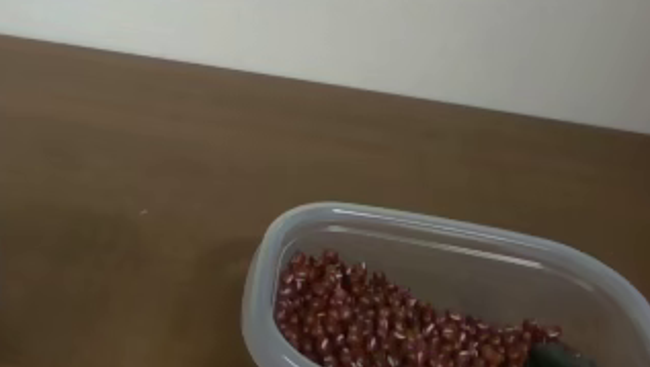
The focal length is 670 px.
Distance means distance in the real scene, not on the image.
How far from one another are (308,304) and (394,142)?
284mm

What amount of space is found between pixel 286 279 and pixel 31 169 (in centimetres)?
22.9

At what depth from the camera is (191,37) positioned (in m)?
0.61

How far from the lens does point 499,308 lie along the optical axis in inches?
13.25

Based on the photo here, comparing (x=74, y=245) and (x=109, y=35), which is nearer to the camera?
(x=74, y=245)

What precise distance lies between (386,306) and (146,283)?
0.13 meters

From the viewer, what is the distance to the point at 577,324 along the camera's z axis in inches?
12.74

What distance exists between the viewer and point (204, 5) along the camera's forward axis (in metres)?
0.60

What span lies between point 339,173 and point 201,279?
162mm

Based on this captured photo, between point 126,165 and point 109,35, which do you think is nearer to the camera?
point 126,165

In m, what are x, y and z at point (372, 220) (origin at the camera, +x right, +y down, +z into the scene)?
(0.020, 0.017, 0.323)

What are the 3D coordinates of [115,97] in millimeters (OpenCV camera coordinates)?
(-176, -72, 541)

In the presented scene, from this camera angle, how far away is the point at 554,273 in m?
0.32

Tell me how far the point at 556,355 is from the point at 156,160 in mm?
403

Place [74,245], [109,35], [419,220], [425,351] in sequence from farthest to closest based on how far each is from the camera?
[109,35]
[74,245]
[419,220]
[425,351]

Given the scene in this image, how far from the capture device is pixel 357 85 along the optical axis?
63.4 centimetres

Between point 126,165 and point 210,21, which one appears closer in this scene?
point 126,165

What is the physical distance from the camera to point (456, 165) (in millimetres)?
541

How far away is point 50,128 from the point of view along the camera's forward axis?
0.48 meters

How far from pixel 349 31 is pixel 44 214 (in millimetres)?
329

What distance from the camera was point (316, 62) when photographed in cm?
62.3

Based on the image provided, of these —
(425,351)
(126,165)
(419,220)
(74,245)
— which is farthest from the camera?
(126,165)

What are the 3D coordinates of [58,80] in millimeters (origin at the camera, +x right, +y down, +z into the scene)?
(-230, -88, 545)
